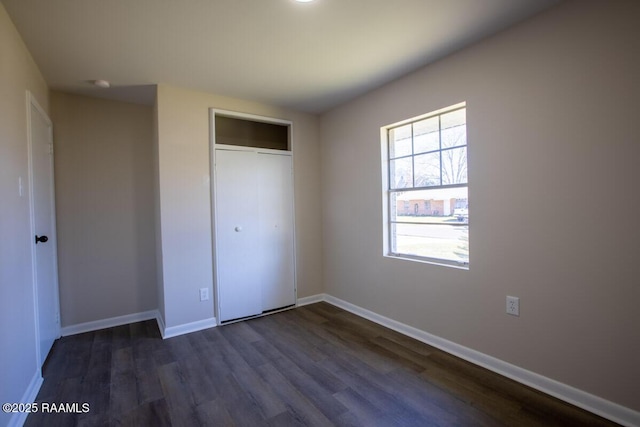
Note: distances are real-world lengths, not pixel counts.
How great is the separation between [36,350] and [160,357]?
0.82 m

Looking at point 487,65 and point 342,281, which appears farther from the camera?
point 342,281

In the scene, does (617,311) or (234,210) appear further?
(234,210)

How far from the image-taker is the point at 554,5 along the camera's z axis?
1856 mm

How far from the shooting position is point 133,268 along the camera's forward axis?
11.2 ft

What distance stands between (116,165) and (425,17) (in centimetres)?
330

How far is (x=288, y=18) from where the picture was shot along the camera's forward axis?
1.94 meters

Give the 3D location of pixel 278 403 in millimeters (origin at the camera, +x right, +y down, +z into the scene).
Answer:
(-265, 1211, 1931)

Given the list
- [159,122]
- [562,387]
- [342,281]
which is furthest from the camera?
[342,281]

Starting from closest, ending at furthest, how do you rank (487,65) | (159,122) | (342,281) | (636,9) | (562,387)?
(636,9)
(562,387)
(487,65)
(159,122)
(342,281)

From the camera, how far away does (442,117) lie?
8.55 ft

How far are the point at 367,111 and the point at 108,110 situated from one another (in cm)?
279

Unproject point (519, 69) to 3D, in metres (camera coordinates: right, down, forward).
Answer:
(1.35, -0.97, 2.05)

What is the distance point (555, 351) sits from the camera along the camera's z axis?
1.92 metres

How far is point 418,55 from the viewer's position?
95.8 inches

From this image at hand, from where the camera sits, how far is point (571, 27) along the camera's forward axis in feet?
5.95

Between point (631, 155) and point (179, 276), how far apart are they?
11.6ft

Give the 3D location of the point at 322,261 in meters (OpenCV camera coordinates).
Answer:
(0.03, 0.64, 4.04)

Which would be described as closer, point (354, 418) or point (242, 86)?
point (354, 418)

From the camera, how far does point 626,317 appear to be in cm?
166

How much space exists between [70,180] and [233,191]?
162 centimetres

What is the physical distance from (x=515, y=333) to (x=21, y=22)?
12.5ft

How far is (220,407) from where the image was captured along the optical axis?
191 cm
